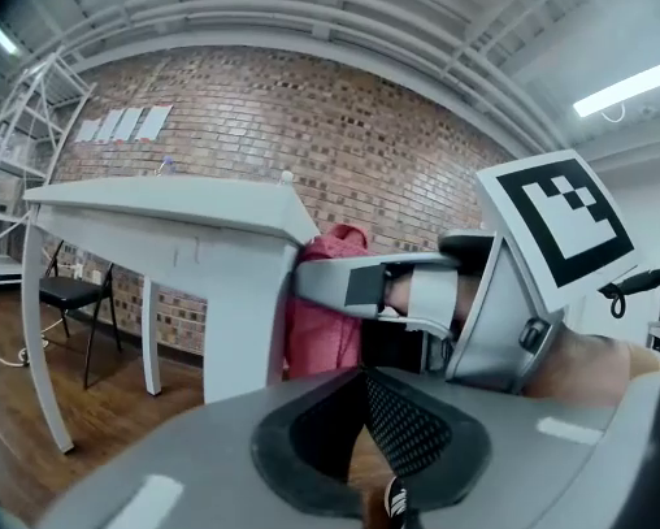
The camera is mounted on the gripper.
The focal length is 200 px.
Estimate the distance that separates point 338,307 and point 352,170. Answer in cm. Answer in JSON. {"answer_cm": 127.3}
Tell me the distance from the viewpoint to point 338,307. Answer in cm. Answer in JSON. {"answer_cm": 11.5}
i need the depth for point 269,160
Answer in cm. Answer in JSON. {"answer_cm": 114.2}
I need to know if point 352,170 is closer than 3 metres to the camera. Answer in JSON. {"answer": true}
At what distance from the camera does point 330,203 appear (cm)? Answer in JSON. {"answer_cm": 118.7}
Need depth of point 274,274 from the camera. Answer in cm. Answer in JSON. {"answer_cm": 12.3}
